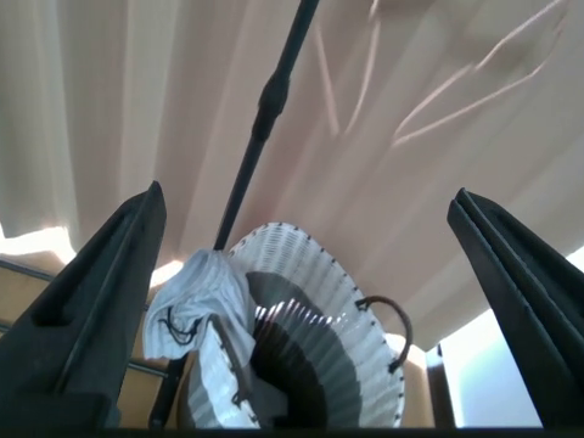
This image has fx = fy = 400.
Compare the depth of the spot at pixel [270, 114] and the spot at pixel [425, 284]. Which is farther?
[A] the spot at pixel [425, 284] [B] the spot at pixel [270, 114]
A
I want to know how far the spot at pixel [225, 281] is from the camera.
[A] 63.1 cm [B] 29.4 cm [C] 290.5 cm [D] 135.4 cm
A
So how far away from us is the spot at pixel [197, 336] in this picture?
[A] 125.8 cm [B] 66.2 cm
B
From this vantage point, how far off is the spot at pixel [258, 296]?
[A] 46.0 cm [B] 31.0 cm [C] 101.5 cm [D] 68.4 cm
C
is the spot at pixel [344, 122] nearer to camera compared to the spot at pixel [433, 416]
[A] Yes [B] No
A
What distance is there between the spot at pixel [197, 336] and the spot at pixel [258, 296]?
[A] 36.1 cm [B] 172.4 cm [C] 78.9 cm
A
